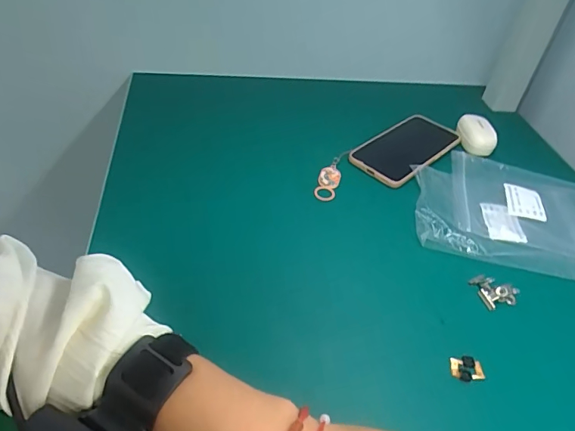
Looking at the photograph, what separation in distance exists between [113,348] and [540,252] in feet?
1.399

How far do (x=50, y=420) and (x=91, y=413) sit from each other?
21mm

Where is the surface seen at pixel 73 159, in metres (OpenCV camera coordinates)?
(-0.364, -0.095, 0.762)

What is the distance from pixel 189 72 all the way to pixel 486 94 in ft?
1.583

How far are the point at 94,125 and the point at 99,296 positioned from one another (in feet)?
1.699

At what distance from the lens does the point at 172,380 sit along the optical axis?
0.243 meters

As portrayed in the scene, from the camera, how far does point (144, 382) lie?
0.791 ft

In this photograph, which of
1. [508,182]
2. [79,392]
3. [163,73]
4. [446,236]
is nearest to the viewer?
[79,392]

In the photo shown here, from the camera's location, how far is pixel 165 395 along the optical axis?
0.239 m

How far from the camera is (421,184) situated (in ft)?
1.753

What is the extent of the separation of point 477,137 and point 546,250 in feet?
0.610

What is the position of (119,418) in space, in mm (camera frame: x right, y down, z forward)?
(-90, 108, 238)

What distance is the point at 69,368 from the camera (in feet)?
0.806

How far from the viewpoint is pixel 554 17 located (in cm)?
63.3

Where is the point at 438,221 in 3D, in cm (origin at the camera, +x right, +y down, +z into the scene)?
(16.4, 0.6, 48.4)

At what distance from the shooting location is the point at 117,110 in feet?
2.227

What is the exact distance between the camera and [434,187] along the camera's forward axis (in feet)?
1.753

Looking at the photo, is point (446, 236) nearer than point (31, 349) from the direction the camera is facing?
No

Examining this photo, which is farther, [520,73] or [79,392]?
[520,73]

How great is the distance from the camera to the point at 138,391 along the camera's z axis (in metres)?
0.239

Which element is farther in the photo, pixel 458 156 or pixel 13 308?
pixel 458 156

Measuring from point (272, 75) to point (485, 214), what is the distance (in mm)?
370

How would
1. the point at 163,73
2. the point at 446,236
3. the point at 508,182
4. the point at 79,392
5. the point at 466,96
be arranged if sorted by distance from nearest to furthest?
the point at 79,392
the point at 446,236
the point at 508,182
the point at 163,73
the point at 466,96
